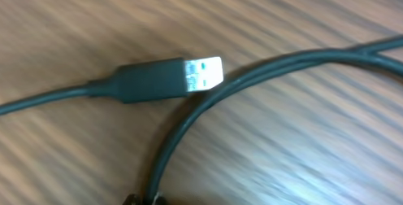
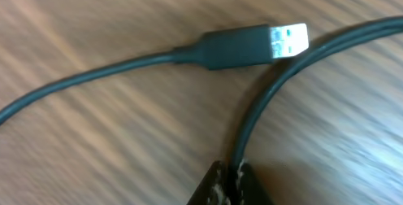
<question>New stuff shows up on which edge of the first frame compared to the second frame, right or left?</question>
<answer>right</answer>
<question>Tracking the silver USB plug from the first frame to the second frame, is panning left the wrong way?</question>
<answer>yes</answer>
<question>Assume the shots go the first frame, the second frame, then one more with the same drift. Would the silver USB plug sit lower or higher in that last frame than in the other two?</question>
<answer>higher</answer>
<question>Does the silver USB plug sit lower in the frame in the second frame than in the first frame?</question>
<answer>no</answer>
